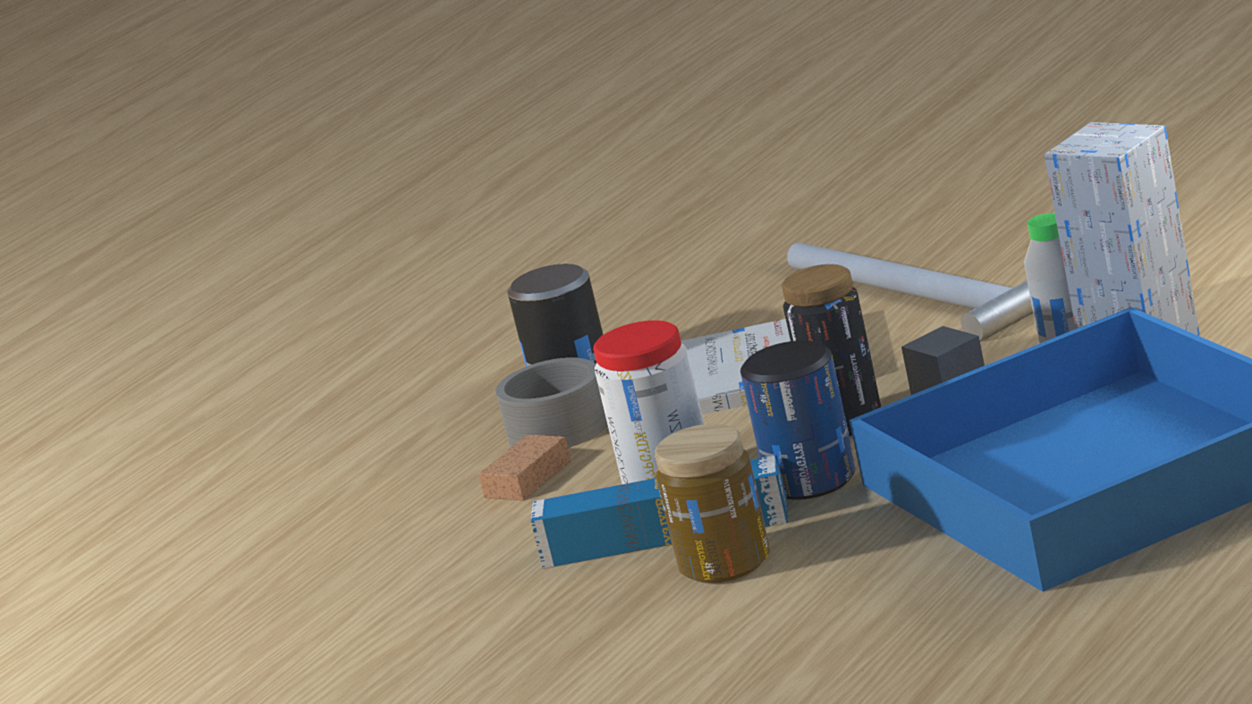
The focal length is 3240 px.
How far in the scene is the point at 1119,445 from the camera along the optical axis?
2.543m

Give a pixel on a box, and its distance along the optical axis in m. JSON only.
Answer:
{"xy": [524, 467], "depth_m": 2.707}

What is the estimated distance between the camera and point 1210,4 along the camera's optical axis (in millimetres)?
3533

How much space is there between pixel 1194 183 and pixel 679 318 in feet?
1.646

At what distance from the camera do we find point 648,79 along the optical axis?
12.241ft

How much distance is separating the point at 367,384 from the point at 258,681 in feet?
1.902

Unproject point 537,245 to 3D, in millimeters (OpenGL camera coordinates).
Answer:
(-89, 108, -3287)

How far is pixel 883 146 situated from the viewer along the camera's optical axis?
10.949 ft

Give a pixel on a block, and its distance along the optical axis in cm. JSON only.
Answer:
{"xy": [941, 357], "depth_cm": 267.6}

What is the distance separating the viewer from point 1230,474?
2395 mm

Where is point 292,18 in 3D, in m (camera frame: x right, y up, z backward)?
(-0.447, 0.448, -4.346)

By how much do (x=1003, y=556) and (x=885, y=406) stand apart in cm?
22.5

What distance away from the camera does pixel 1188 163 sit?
309.7 centimetres

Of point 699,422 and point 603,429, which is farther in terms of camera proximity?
point 603,429

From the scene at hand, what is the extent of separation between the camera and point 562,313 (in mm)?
2838

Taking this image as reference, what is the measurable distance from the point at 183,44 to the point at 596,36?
2.254 ft

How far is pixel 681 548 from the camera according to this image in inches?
97.53

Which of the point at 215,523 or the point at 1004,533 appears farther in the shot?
the point at 215,523

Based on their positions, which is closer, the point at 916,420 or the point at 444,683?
the point at 444,683
